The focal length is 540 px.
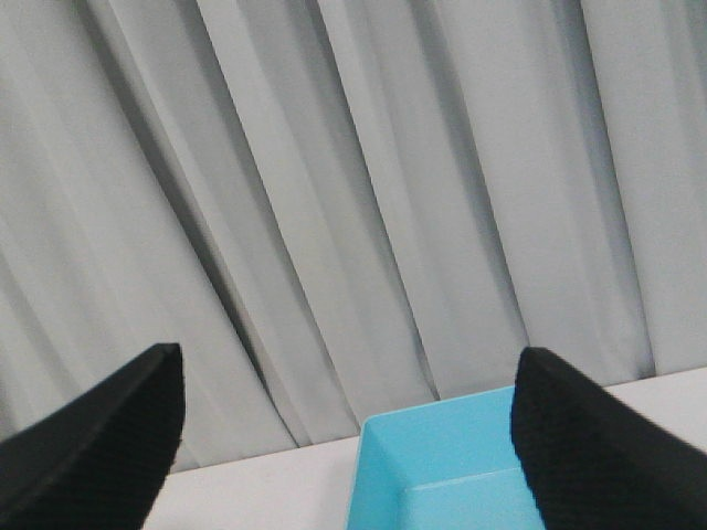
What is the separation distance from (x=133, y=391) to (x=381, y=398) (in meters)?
0.684

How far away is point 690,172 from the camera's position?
1.884 ft

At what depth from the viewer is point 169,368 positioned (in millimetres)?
105

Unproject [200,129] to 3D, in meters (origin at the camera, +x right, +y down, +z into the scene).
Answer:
(-0.172, -0.141, 0.628)

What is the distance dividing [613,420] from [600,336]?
64.6cm

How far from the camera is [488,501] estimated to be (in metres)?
0.590

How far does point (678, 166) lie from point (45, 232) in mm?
764

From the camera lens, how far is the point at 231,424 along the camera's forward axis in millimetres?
804

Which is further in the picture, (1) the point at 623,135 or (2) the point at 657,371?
(2) the point at 657,371

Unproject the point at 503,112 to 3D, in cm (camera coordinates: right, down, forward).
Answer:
(16.0, -14.6, 57.2)

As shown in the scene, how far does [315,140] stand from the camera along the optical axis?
0.614 m

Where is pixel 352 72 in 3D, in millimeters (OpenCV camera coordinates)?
(3, -188, 572)

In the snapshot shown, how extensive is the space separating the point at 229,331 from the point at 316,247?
0.186 m

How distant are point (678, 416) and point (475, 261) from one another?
0.281 m

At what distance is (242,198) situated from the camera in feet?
2.172

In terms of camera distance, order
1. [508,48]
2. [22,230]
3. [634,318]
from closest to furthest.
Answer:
[508,48]
[634,318]
[22,230]

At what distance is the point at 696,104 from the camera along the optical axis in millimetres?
550

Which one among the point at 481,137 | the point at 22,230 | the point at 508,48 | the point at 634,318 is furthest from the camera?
the point at 22,230

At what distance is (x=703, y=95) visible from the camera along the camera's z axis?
54.8 centimetres

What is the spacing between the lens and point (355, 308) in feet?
2.263

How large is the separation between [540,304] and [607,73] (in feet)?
0.871

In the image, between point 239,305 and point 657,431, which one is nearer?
point 657,431
